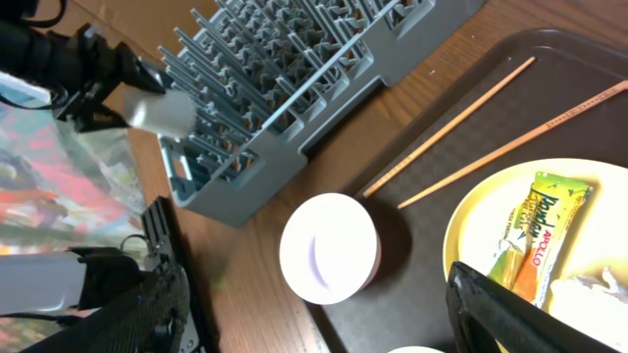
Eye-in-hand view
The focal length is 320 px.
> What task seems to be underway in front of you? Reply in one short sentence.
Tableware seems to be getting cleared from a tray and loaded into a dish rack.
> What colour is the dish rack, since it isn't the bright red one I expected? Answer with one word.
Gray
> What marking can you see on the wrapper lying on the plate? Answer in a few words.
Printed lettering, including "APOLLO"
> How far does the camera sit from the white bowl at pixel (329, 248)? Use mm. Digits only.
389
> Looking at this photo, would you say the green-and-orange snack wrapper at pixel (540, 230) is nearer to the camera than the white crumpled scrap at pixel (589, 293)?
Nope.
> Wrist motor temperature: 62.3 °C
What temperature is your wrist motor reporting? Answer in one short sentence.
My wrist motor is reporting 62.3 °C.
